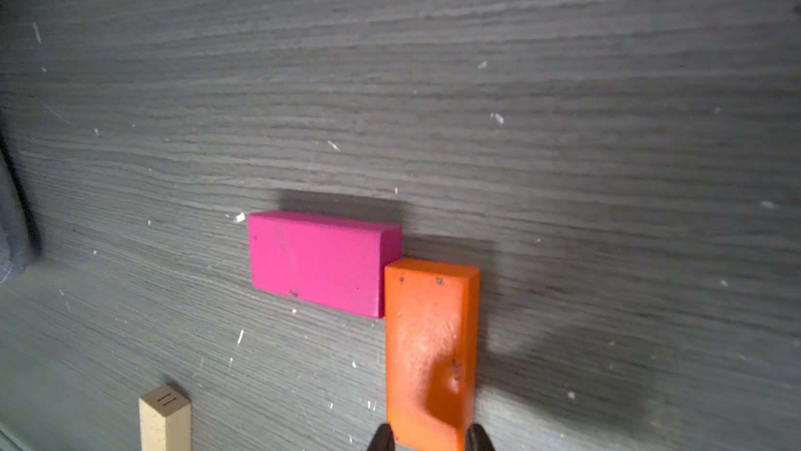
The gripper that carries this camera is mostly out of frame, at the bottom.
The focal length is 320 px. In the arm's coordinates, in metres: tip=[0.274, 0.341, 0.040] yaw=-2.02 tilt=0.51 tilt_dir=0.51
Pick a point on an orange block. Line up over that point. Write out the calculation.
Orange block: at (430, 353)
Where the gripper would land: (446, 424)
Gap right in the picture ≈ -0.006 m
Gap up in the picture ≈ 0.022 m
Picture right, in the arm's axes = (cos(yaw), sin(yaw)) = (cos(-2.02), sin(-2.02)) = (-0.434, -0.901)
Picture up, in the arm's axes = (-sin(yaw), cos(yaw)) = (0.901, -0.434)
Move = gap right × picture right + gap up × picture up = -0.006 × (-0.434, -0.901) + 0.022 × (0.901, -0.434) = (0.022, -0.004) m
New position = tip + move = (0.274, 0.341) + (0.022, -0.004) = (0.296, 0.337) m
Distance to move = √(0.022² + (-0.004)²) = 0.022 m
Lined up before moving (within 0.02 m)? 0.022 ≥ 0.02, so no
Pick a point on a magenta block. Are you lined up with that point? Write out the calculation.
Magenta block: at (316, 264)
Where the gripper would land: (446, 424)
Gap right in the picture ≈ -0.050 m
Gap up in the picture ≈ 0.044 m
Picture right, in the arm's axes = (cos(yaw), sin(yaw)) = (cos(-2.02), sin(-2.02)) = (-0.434, -0.901)
Picture up, in the arm's axes = (-sin(yaw), cos(yaw)) = (0.901, -0.434)
Move = gap right × picture right + gap up × picture up = -0.050 × (-0.434, -0.901) + 0.044 × (0.901, -0.434) = (0.061, 0.026) m
New position = tip + move = (0.274, 0.341) + (0.061, 0.026) = (0.335, 0.367) m
Distance to move = √(0.061² + 0.026²) = 0.066 m
Lined up (within 0.02 m)? 0.066 ≥ 0.02, so no
